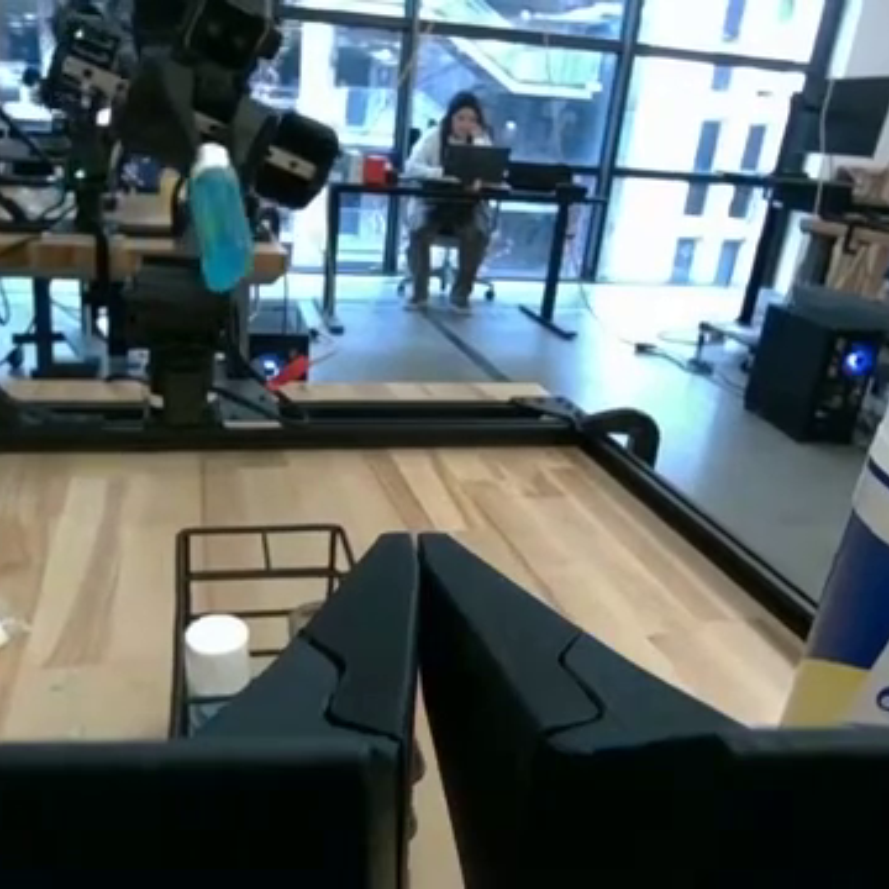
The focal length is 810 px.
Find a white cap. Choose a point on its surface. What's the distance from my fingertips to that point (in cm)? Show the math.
Where the fingertips would meet: pixel (433, 575), depth ≈ 10.9 cm
White cap: pixel (218, 633), depth ≈ 28.1 cm
Ahead = object depth − fingertip depth = 28.1 − 10.9 = 17.2 cm
Right of the fingertips ≈ -5.8 cm
Down from the fingertips ≈ 5.0 cm
Straight-line distance = √(ahead² + right² + down²) = √(17.2² + (-5.8)² + 5.0²) = 18.8 cm
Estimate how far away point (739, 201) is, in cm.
484.8
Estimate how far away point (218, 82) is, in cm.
50.8
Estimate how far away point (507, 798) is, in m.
0.07
